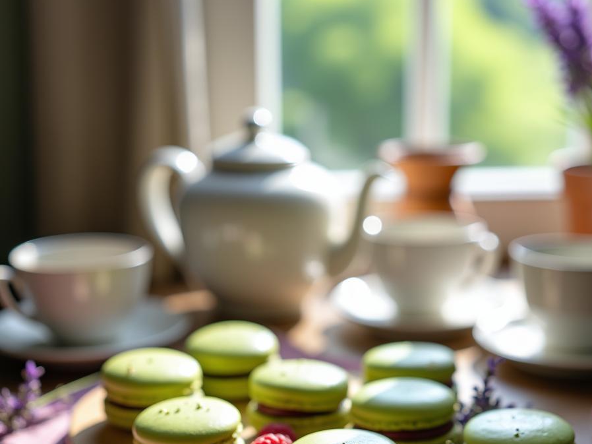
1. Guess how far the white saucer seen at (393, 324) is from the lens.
Somewhere near 0.933 metres.
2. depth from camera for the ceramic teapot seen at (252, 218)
The ceramic teapot seen at (252, 218) sits about 0.919 metres away.
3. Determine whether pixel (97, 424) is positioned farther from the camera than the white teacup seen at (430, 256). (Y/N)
N
